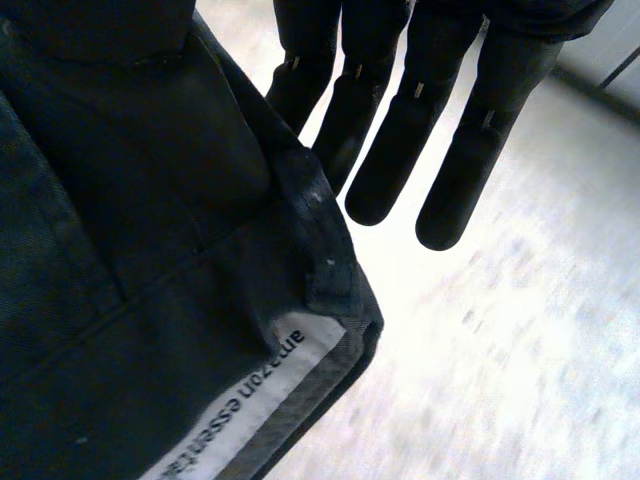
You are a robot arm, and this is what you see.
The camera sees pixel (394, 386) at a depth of 56.2 cm.
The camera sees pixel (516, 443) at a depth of 55.1 cm.
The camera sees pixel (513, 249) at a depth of 74.2 cm.
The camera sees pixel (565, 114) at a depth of 103.3 cm.
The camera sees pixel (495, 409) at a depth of 57.2 cm.
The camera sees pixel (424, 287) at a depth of 66.2 cm.
